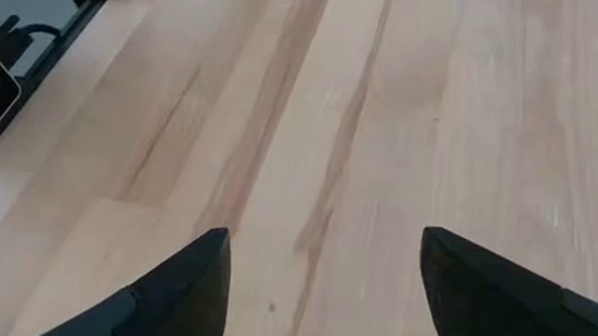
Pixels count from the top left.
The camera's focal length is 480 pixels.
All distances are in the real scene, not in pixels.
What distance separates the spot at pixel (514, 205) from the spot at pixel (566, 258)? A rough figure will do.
3cm.
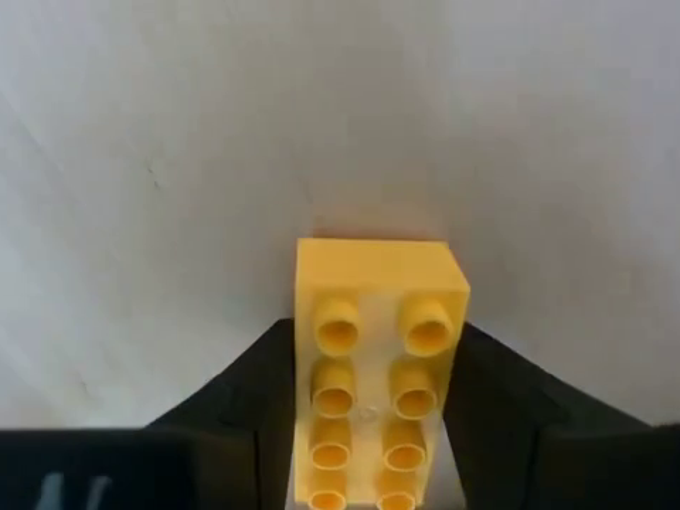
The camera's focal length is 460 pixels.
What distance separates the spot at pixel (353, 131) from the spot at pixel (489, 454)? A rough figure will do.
6cm.
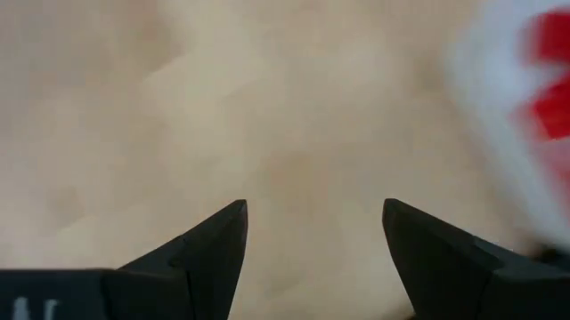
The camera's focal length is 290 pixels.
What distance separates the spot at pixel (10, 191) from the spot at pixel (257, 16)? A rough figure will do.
26cm.
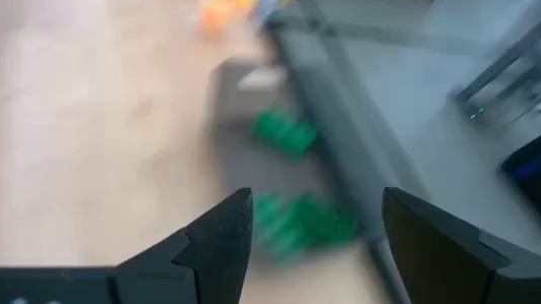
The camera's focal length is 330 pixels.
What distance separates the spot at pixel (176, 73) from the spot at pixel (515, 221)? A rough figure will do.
206cm.
